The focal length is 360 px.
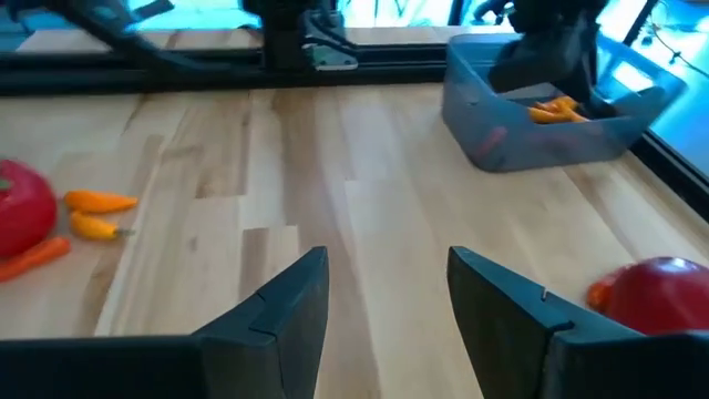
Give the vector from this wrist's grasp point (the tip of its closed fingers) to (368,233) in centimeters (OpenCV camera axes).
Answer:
(-0.4, 0.8, 18.6)

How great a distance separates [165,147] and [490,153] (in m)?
0.316

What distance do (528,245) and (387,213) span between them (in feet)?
0.391

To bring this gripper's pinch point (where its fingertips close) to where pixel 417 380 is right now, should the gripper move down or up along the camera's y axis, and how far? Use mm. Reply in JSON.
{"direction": "down", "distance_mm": 91}

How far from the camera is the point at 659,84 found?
34.8 centimetres

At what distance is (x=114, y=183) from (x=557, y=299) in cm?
35.9

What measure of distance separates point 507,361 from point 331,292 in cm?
19.3

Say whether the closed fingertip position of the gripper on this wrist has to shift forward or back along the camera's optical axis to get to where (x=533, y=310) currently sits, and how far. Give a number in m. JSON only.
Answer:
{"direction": "back", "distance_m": 0.042}

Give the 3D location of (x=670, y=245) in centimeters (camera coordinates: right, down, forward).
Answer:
(26.3, 3.7, 30.1)

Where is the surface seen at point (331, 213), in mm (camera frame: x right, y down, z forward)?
(-24, 10, 307)

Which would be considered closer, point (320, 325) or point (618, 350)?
point (618, 350)

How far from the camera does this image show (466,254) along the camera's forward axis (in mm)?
99

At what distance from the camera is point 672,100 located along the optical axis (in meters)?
0.336

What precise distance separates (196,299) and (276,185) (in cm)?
12.1

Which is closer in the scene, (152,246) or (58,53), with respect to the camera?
(152,246)

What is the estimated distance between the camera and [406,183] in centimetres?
33.7

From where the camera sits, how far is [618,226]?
0.314 meters

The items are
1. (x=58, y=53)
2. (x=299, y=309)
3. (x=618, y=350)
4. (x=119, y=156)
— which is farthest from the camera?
(x=58, y=53)

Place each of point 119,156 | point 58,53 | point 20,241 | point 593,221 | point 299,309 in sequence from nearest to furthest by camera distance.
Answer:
point 299,309 → point 20,241 → point 593,221 → point 119,156 → point 58,53

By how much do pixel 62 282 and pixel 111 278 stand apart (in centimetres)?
3.2

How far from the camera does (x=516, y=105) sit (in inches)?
11.59

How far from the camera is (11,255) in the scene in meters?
0.249

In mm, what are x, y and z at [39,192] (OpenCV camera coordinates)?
(-227, -6, 252)

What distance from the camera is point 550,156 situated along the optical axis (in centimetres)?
35.2

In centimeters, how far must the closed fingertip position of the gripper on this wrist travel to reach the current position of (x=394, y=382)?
14.1

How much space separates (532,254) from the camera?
0.288m

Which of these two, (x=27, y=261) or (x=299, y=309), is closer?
(x=299, y=309)
